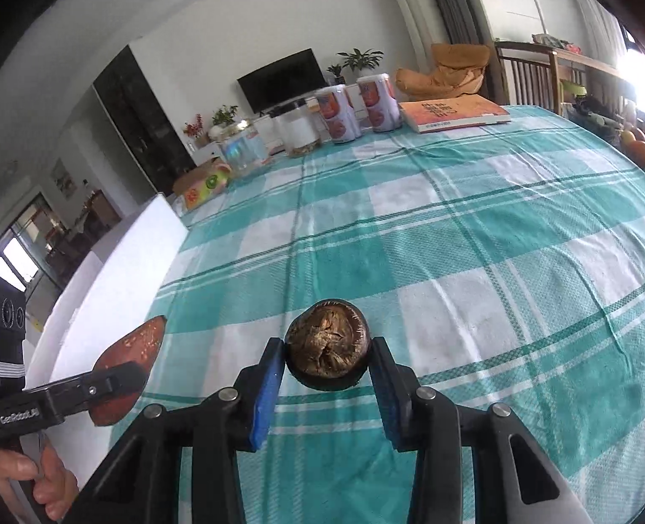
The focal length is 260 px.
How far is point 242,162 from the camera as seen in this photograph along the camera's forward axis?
1.718ft

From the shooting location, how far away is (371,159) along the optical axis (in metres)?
0.385

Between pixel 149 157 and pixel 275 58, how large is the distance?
1.966 m

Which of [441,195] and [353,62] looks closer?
[441,195]

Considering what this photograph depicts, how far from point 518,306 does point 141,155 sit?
12.474ft

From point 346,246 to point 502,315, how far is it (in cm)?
15.8

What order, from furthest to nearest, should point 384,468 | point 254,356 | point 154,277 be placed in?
point 154,277, point 254,356, point 384,468

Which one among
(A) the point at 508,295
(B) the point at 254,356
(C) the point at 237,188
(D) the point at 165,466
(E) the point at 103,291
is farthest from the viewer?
(C) the point at 237,188

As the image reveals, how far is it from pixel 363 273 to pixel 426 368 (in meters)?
0.101

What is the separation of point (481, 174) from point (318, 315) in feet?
0.924

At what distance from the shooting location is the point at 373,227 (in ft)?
0.860

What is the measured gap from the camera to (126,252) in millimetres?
302

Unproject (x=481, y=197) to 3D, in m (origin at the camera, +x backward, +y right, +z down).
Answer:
(-0.237, 0.170, -0.072)

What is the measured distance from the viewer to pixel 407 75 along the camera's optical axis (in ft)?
4.942

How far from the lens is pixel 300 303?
0.223 m

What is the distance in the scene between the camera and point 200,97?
7.650 feet

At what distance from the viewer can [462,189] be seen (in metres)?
0.256

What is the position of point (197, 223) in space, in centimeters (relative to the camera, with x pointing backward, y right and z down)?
(-47.4, -24.9, -8.0)

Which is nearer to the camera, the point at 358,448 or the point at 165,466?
the point at 165,466

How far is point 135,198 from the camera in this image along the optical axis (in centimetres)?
352.7

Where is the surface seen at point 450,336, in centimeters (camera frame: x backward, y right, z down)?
(-15.4, 8.5, 4.9)

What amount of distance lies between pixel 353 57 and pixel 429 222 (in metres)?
2.739
